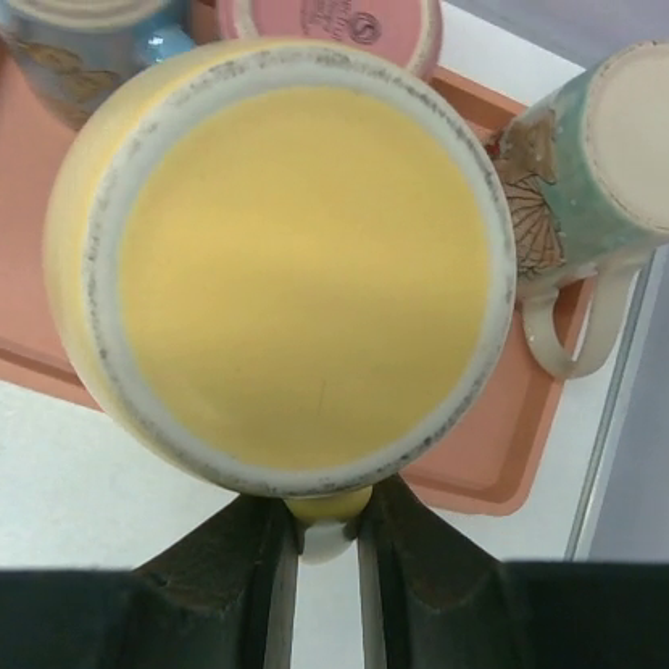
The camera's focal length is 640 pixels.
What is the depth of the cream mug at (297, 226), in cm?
7.5
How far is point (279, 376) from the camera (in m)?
0.076
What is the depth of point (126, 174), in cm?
6.5
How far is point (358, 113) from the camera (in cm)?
7.2
